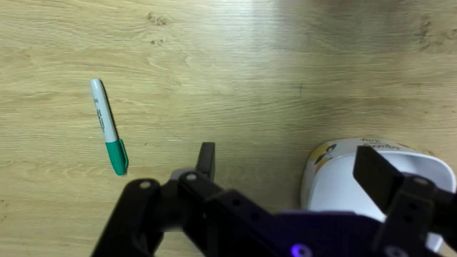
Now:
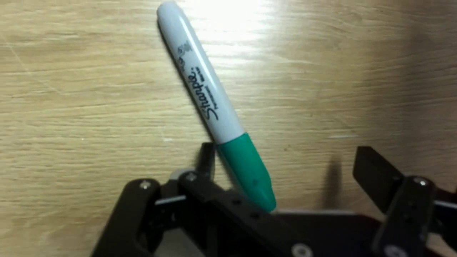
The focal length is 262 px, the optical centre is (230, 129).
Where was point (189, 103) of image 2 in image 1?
[98, 122]
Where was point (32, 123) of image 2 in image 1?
[36, 128]
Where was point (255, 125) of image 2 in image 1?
[129, 133]
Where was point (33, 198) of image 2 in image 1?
[41, 157]
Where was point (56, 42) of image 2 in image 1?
[40, 95]
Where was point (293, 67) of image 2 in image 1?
[145, 107]
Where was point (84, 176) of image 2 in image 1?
[59, 150]
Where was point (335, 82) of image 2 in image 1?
[168, 115]
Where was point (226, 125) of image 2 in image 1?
[107, 136]
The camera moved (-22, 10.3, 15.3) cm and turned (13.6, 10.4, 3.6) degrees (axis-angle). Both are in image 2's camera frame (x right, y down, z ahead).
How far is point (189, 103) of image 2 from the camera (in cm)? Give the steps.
Same point in image 1: (98, 122)
Lens distortion: small
With the camera's turn undone = (98, 122) rotated by (-13.6, -10.4, -3.6) degrees = (28, 200)
Disparity in x = 28 - 189 = -161 px
Pixels from centre = 28 - 230 = -202 px
Depth = (focal length * move right - pixels from centre * move ahead) / disparity = (262 * (-22) - (-202) * 15.3) / (-161) = (-5764 - (-3090.6)) / (-161) = -2673.4 / (-161) = 16.6 cm
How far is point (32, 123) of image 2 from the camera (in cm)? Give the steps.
Same point in image 1: (36, 128)
Lens distortion: small
With the camera's turn undone = (36, 128) rotated by (-13.6, -10.4, -3.6) degrees = (-58, 214)
Disparity in y = 214 - 123 = 91 px
Pixels from centre = 214 - 129 = 85 px
Depth = (focal length * move down - pixels from centre * move ahead) / disparity = (262 * 10.3 - 85 * 15.3) / 91 = (2698.6 - 1300.5) / 91 = 1398.1 / 91 = 15.4 cm
